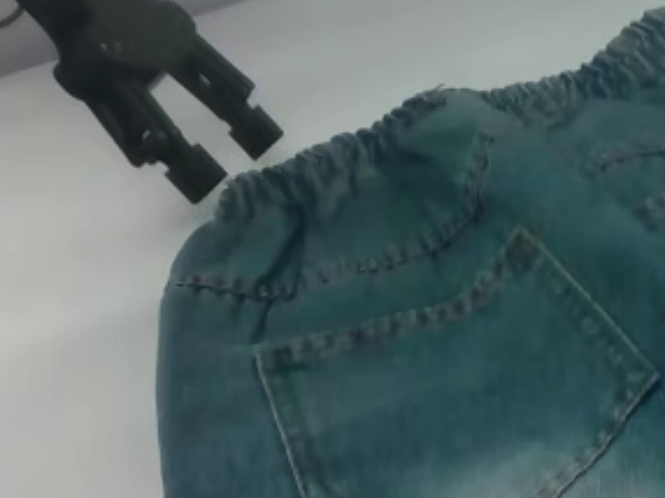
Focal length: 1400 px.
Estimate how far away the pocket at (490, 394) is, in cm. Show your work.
Real size ~ 11.7 cm
Endpoints: (295, 482), (622, 335)
Apparent size = sqrt((622 - 295)**2 + (482 - 335)**2) = 359 px
Distance = focal length * real size / apparent size = 1400 * 11.7 / 359 = 45.6 cm
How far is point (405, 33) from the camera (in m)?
0.794
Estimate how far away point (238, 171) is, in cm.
66.7
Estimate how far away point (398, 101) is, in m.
0.708
